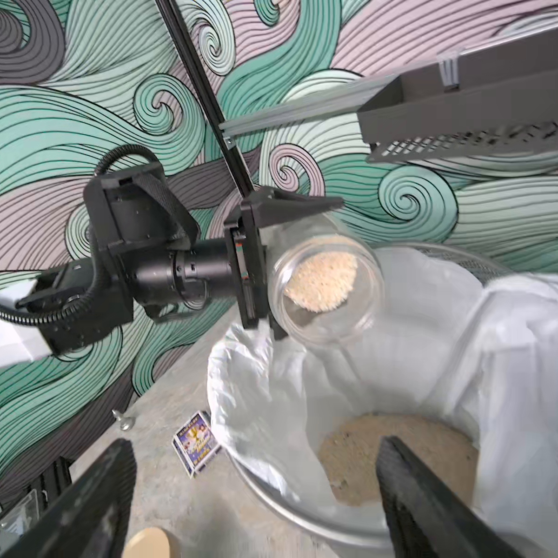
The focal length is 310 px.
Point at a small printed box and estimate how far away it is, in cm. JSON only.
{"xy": [195, 444], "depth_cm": 58.0}
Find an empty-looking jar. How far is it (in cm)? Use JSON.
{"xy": [309, 237], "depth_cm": 22.7}
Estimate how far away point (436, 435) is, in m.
0.418
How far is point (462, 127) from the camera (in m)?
0.300
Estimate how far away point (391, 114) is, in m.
0.339
